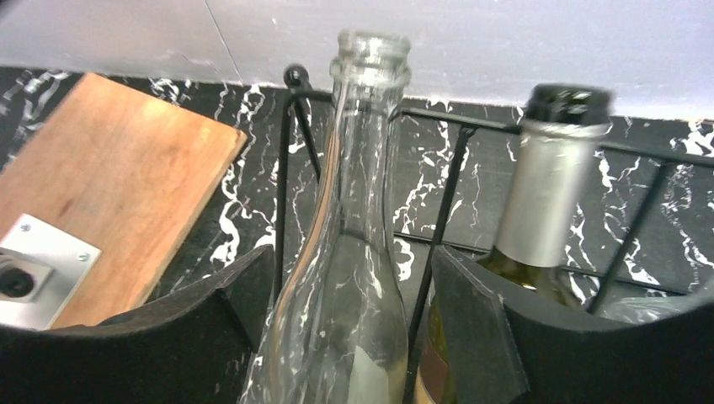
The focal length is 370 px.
What's the distance to the spot at x=399, y=195 from the camera position? Use inches. Leave out the unit. 14.3
Figure out whether the spot at x=443, y=72 or the spot at x=518, y=36 is nearer the camera. spot at x=518, y=36
How far from the camera would you say the spot at x=435, y=353 is? Use inches. Leave out the unit. 6.7
Estimate depth: the spot at x=354, y=310. Use inches. Leave out the unit. 6.6
What's the distance from my viewpoint to the spot at x=86, y=206? Use inches. Leave out the unit. 14.4
Camera-to-spot at x=185, y=53 range? Use inches. Leave out the unit. 15.6
What distance separates the spot at x=86, y=206 from the spot at x=354, y=310? Use inches. Leave out the unit. 13.4
Q: distance between the spot at x=185, y=53 and the spot at x=435, y=353? Use inches. Leave out the unit. 15.6
